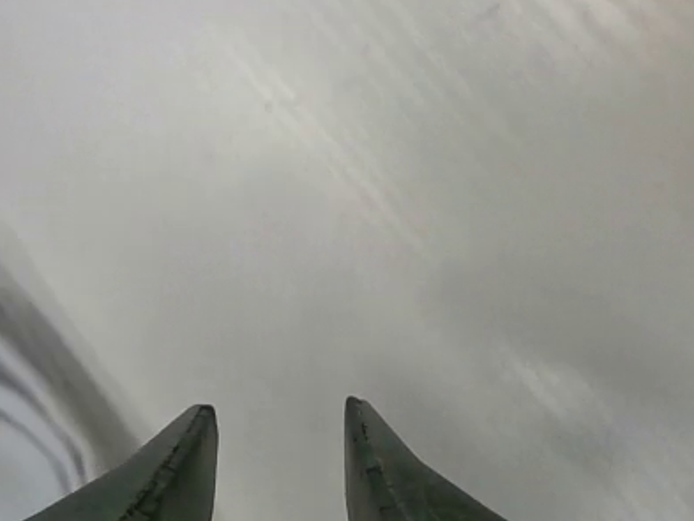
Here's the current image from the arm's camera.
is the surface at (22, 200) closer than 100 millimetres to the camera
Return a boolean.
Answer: false
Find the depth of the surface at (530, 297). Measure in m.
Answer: 0.178 metres
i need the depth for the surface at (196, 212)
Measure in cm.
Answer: 21.9 centimetres
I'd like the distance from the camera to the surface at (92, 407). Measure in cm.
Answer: 26.0 centimetres
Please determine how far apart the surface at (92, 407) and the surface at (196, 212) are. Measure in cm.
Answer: 9.7 centimetres
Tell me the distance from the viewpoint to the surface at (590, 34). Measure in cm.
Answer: 16.2 centimetres
